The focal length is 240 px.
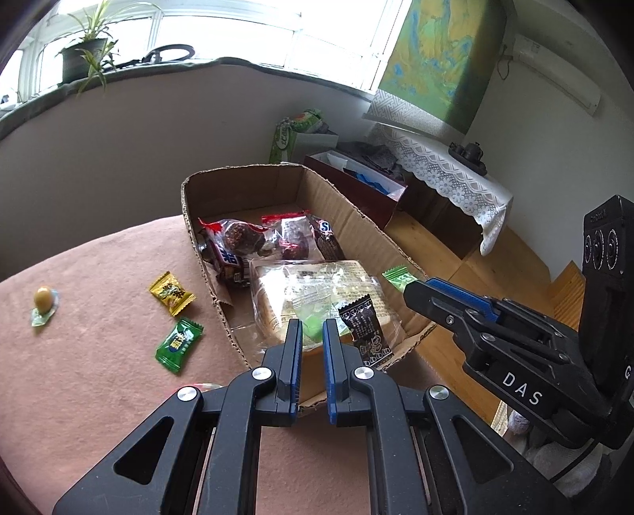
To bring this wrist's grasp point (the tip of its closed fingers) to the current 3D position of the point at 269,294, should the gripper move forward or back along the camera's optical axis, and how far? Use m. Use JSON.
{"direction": "forward", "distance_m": 0.048}

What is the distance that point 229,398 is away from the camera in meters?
0.065

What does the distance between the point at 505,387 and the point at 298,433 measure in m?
0.141

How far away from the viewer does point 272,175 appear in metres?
0.298

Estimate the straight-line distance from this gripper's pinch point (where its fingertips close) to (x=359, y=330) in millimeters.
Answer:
44

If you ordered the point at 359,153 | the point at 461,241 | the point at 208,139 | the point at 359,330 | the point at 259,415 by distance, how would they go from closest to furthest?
the point at 259,415 < the point at 359,330 < the point at 208,139 < the point at 359,153 < the point at 461,241

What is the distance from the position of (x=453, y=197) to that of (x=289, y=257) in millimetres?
884

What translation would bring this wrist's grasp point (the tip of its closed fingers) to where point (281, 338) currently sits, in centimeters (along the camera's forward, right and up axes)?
(2.9, -2.1, -1.6)

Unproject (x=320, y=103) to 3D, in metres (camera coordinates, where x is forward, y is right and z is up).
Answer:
(0.745, 0.027, 0.579)

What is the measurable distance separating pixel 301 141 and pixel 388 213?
35.0cm

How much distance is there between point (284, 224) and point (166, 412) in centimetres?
21.1

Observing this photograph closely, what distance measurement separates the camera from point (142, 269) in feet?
0.672

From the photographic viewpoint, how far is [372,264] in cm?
25.3

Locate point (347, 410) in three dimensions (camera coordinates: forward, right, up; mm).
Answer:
(67, 11, -47)

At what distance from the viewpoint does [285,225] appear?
0.807 feet

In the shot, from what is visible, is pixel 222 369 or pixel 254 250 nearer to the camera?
pixel 222 369

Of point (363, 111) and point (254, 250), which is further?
point (363, 111)

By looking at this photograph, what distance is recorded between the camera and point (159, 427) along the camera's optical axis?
1.92 inches

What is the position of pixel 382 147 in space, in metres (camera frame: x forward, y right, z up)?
(0.928, 0.297, 0.495)

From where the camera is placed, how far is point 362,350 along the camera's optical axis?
158mm

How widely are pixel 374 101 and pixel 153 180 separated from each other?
0.873 m

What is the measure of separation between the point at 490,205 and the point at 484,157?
4.476ft

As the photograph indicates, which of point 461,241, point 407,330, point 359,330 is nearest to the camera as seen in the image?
point 359,330

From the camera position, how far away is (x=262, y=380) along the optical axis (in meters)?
0.075

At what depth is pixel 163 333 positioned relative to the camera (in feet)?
0.560

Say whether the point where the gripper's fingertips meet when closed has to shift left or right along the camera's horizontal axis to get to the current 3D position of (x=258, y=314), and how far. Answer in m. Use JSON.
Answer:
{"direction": "left", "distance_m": 0.039}

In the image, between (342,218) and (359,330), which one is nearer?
(359,330)
